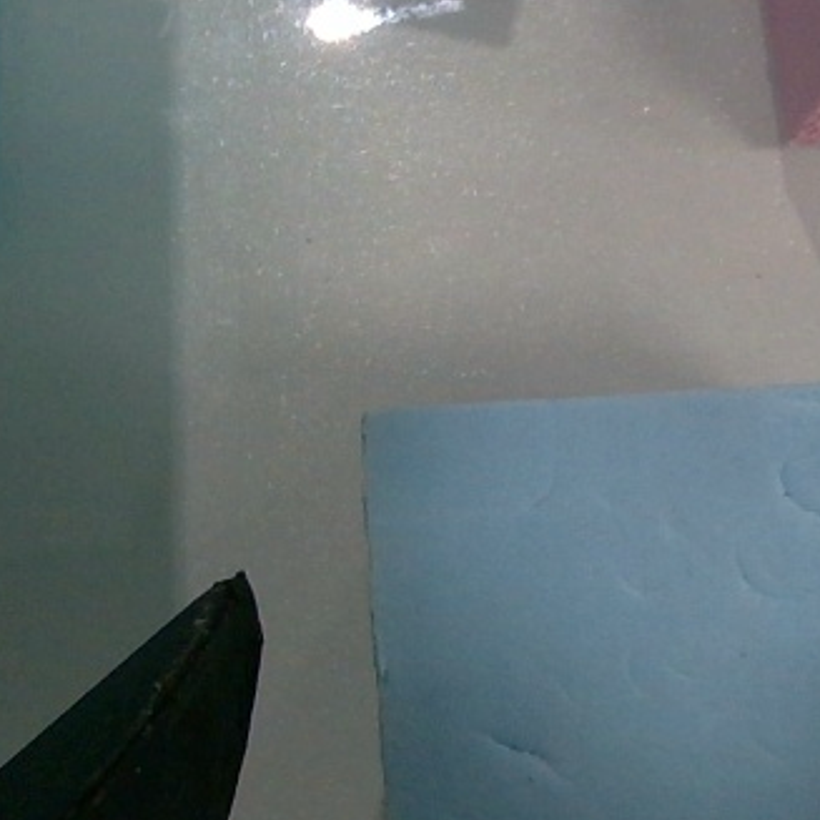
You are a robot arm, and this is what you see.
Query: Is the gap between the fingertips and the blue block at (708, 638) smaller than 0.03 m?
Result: yes
